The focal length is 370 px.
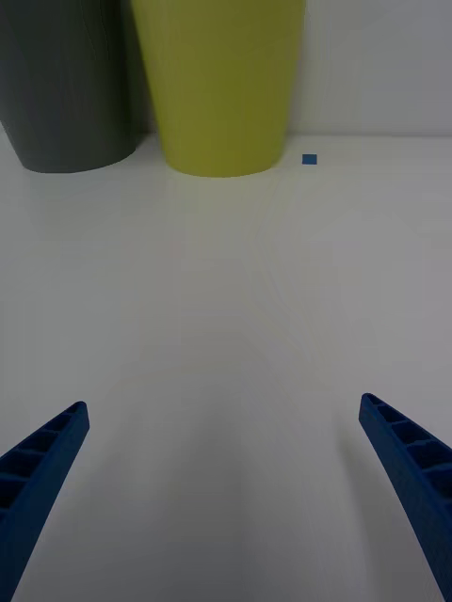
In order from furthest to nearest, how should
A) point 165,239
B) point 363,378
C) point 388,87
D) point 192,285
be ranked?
point 388,87, point 165,239, point 192,285, point 363,378

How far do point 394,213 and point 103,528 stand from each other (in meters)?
0.354

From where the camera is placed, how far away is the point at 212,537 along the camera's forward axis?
0.149 metres

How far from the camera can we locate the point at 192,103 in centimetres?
38.9

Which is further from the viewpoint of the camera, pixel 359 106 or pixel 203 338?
pixel 359 106

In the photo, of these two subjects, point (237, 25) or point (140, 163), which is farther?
point (140, 163)

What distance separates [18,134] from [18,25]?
0.115 meters

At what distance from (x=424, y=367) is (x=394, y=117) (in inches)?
18.15

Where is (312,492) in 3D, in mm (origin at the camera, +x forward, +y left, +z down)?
(161, -39, 83)

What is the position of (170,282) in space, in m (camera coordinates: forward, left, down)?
(0.282, 0.039, -0.016)

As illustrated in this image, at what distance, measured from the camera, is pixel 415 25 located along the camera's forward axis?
18.04 inches

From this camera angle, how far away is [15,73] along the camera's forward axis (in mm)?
385

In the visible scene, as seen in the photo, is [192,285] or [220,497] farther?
[192,285]

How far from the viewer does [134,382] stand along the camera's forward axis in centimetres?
21.0

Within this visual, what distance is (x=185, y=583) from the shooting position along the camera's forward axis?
0.450ft

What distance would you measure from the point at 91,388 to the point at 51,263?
0.145 meters

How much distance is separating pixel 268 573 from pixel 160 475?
6.0 cm

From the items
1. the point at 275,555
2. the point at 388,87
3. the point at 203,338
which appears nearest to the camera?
the point at 275,555

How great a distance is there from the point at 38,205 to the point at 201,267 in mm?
221

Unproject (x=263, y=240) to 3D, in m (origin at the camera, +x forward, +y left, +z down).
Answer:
(0.327, -0.036, -0.056)

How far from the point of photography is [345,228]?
34.1 cm

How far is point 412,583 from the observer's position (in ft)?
0.445

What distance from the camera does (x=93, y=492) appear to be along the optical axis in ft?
0.536
